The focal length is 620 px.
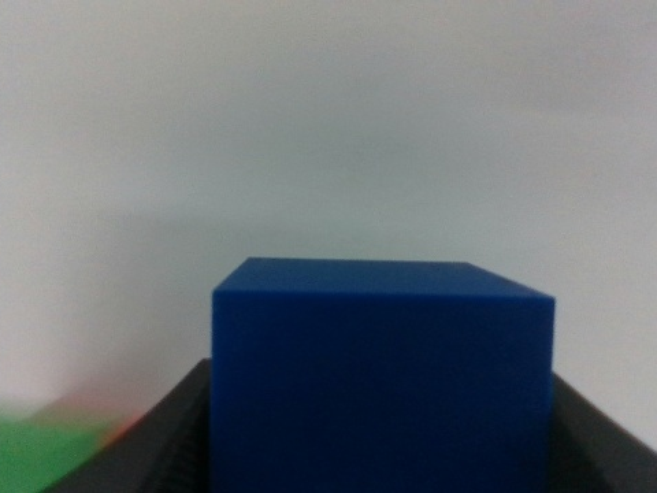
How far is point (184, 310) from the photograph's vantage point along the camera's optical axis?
0.295 metres

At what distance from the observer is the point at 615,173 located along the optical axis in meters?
0.324

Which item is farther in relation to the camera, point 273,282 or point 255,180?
point 255,180

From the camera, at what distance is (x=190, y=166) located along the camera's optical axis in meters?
0.307

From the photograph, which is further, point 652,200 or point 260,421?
point 652,200

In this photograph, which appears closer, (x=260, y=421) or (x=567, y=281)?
(x=260, y=421)

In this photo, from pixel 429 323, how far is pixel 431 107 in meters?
0.241

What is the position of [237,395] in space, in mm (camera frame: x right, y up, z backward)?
(-14, -23, -97)

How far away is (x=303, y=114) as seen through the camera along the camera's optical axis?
316mm

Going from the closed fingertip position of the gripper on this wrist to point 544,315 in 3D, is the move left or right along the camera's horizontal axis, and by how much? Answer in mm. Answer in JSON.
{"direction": "right", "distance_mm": 34}

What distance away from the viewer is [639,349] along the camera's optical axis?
12.25 inches

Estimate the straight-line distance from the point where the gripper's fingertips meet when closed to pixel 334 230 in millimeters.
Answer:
194

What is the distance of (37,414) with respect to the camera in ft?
0.918

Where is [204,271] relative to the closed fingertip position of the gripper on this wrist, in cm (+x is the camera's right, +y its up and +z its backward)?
(-6.6, 2.0, -18.0)

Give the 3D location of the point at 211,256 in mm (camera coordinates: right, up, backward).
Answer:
(-57, -5, -300)

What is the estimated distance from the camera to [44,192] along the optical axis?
0.298m

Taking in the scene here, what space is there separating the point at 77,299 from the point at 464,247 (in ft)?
0.622

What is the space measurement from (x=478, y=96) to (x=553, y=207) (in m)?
0.069

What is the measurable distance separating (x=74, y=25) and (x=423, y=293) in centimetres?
28.3

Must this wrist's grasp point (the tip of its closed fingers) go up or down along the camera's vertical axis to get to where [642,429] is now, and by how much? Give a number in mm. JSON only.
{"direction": "down", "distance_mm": 57}

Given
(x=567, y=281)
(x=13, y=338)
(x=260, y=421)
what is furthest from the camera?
(x=567, y=281)

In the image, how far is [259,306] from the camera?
0.319ft

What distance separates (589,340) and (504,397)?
233 millimetres

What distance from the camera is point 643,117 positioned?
33.0cm

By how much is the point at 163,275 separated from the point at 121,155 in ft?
0.209

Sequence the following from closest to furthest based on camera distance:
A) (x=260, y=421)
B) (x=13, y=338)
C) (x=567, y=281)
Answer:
(x=260, y=421) → (x=13, y=338) → (x=567, y=281)

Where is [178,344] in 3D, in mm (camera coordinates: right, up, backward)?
(-71, -46, -292)
